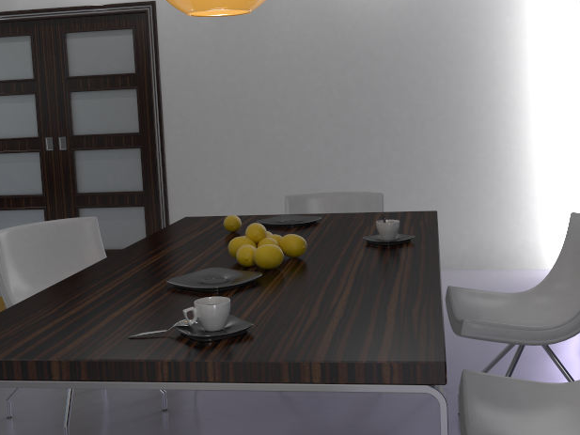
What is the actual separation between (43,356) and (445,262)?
460cm

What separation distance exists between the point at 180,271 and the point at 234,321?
70 cm

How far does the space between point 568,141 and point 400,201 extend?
123 centimetres

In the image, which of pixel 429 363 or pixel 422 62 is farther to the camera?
pixel 422 62

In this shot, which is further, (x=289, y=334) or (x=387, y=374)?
(x=289, y=334)

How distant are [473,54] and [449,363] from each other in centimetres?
261

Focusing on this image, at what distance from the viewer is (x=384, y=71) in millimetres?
5918

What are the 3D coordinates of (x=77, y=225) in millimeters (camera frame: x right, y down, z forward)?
(-956, 33, 3755)

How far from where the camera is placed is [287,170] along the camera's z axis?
6142 millimetres

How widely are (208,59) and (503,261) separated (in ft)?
8.53

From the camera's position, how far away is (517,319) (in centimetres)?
304

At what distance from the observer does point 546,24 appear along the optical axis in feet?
18.7

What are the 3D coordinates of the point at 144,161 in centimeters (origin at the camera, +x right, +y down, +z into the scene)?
(-111, -43, 633)

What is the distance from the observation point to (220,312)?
6.03 feet

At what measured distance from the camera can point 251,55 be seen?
6.06 m

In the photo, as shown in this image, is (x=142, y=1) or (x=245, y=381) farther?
(x=142, y=1)

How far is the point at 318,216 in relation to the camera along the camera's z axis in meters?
3.47

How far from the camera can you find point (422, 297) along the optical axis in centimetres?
210

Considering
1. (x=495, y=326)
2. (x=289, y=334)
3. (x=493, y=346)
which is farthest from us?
(x=493, y=346)

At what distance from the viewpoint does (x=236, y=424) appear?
11.1 ft

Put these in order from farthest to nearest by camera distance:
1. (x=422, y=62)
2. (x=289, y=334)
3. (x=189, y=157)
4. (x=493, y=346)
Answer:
(x=189, y=157) → (x=422, y=62) → (x=493, y=346) → (x=289, y=334)

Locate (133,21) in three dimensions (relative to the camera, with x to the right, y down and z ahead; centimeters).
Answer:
(-118, -147, 619)

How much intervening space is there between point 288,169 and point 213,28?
3.85ft
